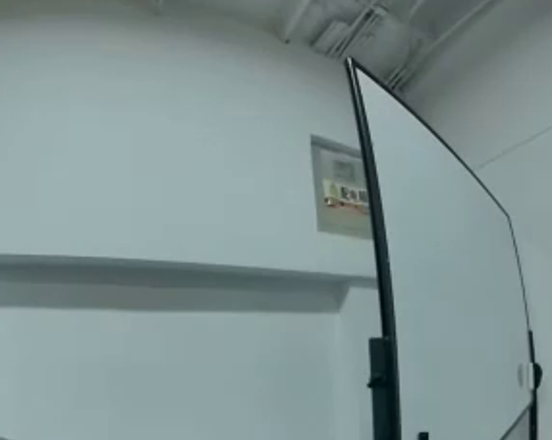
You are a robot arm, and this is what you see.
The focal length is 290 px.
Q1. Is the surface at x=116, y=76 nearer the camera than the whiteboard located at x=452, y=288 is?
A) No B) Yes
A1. A

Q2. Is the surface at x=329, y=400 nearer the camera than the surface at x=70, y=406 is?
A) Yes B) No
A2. B

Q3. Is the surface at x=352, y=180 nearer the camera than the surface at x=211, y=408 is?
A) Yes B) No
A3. B

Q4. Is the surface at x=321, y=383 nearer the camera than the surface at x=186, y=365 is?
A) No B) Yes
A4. A

